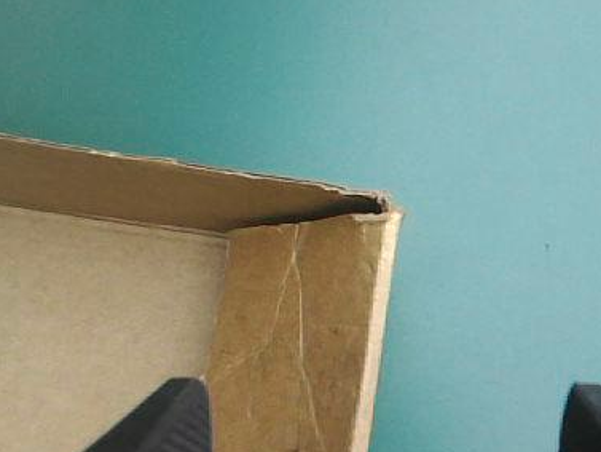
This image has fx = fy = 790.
How far away does point (447, 377) sit from the point where this was shot in millimeters?
~333 mm
800 mm: is point (158, 31) farther than that from the camera? Yes or no?
no
Could you tell me how far apart point (447, 377) and point (479, 50) really are in millimeters?
~150 mm
Estimate the camera's range to point (514, 15). Use millimeters.
~360 mm
Tell me how far into the scene point (434, 328) sits, measured from the camera. Use millimeters.
~338 mm
Range to point (479, 50) in millimeters?
~359 mm
dist point (302, 170) to point (158, 31) in millimeters?
~94 mm
